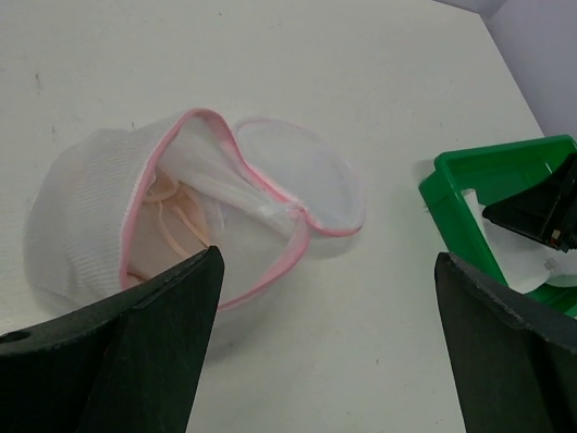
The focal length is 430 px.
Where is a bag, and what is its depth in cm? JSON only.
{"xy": [130, 202], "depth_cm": 22.0}
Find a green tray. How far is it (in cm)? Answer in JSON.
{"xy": [502, 170], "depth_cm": 68.8}
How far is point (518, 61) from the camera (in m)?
0.895
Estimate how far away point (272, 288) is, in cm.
40.5
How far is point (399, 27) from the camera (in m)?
0.716
